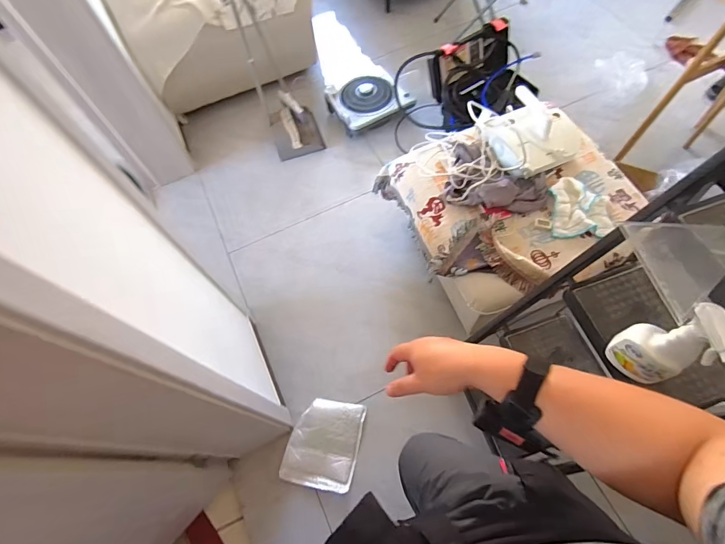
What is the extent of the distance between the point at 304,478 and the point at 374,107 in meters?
1.591

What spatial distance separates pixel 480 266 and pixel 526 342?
0.257 meters

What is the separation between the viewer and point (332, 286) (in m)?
1.630

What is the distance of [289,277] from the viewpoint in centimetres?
164.5

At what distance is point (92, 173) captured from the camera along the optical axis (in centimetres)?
74.9

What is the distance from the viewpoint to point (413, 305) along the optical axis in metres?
1.549

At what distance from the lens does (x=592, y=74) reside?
194.8 cm

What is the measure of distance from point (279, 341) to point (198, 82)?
1244 mm

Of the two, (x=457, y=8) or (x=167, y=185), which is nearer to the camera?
(x=167, y=185)

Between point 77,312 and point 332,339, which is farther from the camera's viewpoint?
point 332,339

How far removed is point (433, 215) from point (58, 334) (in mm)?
1028

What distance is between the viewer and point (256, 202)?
189.5 centimetres

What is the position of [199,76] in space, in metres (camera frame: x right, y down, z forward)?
(-0.736, -0.880, 1.802)

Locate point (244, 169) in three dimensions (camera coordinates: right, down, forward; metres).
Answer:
(-0.558, -0.481, 1.882)

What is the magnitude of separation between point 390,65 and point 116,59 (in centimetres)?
146.4

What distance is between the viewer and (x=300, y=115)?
1.895 meters

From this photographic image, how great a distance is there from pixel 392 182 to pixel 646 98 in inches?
58.70

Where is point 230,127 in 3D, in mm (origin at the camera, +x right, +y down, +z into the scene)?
(-631, -688, 1906)

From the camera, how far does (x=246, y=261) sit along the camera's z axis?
1688mm

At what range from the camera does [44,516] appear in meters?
1.094

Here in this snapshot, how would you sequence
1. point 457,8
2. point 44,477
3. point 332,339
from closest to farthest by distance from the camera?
point 44,477
point 332,339
point 457,8

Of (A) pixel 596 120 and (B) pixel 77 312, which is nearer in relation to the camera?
(B) pixel 77 312

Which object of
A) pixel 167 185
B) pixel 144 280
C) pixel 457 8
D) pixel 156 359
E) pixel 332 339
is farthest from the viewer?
pixel 457 8
